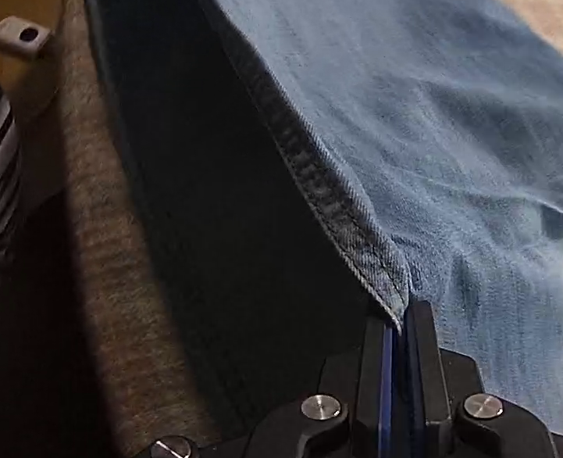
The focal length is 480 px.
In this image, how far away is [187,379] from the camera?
17.0 cm

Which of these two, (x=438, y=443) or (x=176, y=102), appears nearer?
(x=438, y=443)

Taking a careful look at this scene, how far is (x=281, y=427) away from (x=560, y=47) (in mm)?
307

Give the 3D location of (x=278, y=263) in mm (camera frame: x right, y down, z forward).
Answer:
(-1, 13, 187)

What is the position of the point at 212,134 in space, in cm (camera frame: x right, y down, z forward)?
(-3.0, -3.9, 20.0)

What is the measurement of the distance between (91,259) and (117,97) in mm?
71

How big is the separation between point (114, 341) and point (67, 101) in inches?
4.24

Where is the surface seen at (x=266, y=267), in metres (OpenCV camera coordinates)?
(-0.006, 0.015, 0.186)

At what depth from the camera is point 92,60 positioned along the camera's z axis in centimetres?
20.6

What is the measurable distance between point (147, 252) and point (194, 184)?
1.33 inches

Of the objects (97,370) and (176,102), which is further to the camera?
(176,102)

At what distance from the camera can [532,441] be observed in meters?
0.064

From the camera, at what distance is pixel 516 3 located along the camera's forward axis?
27.3 centimetres

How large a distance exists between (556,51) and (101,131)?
0.271 m

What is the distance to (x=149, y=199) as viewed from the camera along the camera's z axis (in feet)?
0.620

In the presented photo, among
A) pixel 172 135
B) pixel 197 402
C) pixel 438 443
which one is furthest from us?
pixel 172 135

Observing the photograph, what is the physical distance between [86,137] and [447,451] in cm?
18.2

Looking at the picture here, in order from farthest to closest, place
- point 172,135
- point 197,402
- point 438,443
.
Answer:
point 172,135, point 197,402, point 438,443

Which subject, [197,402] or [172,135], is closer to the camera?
[197,402]

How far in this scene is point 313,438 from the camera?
7.4cm

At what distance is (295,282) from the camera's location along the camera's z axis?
0.606 feet

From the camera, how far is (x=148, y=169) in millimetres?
192

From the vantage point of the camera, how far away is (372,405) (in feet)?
0.265
